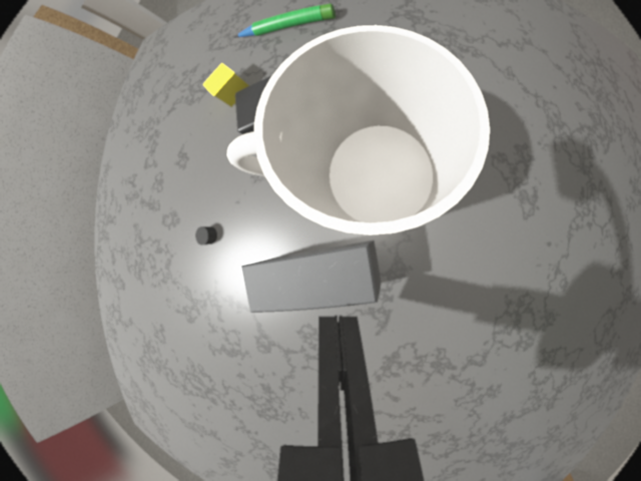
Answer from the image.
From the viewpoint of this photo, the cap near (205, 235) is 18.9 cm away.
The point at (359, 177) is at a depth of 15.8 cm.
The estimated distance from the mug near (369, 130) to the block near (313, 279) is 11.0 cm.
When the block near (313, 279) and the marker near (289, 20) are compared by distance to the camera, the closer is the block.
A straight line from the cap near (205, 235) to the marker near (289, 20) would be 22.4 cm long.
Straight-line distance, the point at (359, 177) to the point at (377, 23): 15.8 cm.
The distance of the point at (357, 107) from the point at (188, 356) is about 30.0 cm.
